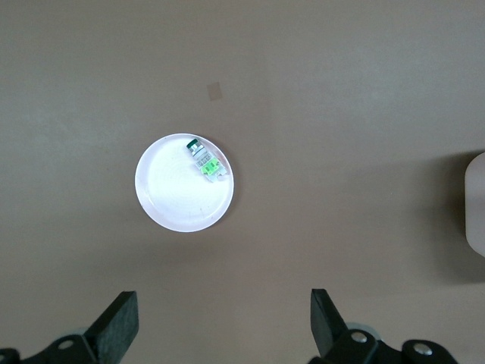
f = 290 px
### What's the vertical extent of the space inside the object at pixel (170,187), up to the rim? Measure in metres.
0.014

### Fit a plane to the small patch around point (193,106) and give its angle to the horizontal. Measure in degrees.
0

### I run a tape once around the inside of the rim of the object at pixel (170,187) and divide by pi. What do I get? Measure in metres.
0.175

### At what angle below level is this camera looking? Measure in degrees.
82

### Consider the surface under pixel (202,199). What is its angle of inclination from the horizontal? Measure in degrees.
1

